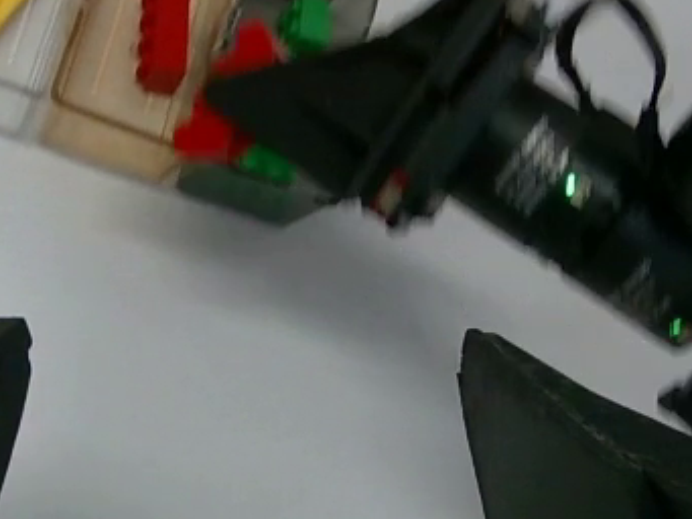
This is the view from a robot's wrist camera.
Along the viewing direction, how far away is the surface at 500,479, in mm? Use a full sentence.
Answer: The camera sees the surface at 500,479 at a depth of 125 mm.
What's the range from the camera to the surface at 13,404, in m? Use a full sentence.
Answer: Looking through the camera, the surface at 13,404 is about 0.138 m away.
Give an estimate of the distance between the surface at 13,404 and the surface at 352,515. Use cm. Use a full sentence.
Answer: Going straight from the surface at 13,404 to the surface at 352,515 covers 36.2 cm.
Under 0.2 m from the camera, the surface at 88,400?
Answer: nope
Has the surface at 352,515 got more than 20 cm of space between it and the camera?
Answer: yep
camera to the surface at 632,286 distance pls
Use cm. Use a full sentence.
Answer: From the viewpoint of this photo, the surface at 632,286 is 28.9 cm away.
